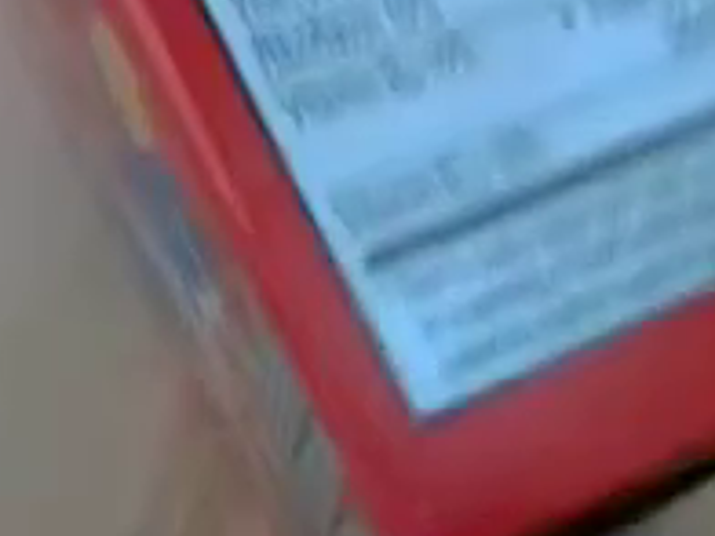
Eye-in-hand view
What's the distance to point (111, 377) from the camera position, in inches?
Roughly 5.1 in from the viewpoint.
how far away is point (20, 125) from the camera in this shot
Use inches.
It's 5.5 in away.
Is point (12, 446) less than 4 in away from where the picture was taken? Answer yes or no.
no
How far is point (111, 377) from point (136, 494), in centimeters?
Somewhere around 1.3 cm.
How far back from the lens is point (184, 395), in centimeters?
About 12.9 cm.
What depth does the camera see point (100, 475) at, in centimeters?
Somewhere near 12.5 cm.
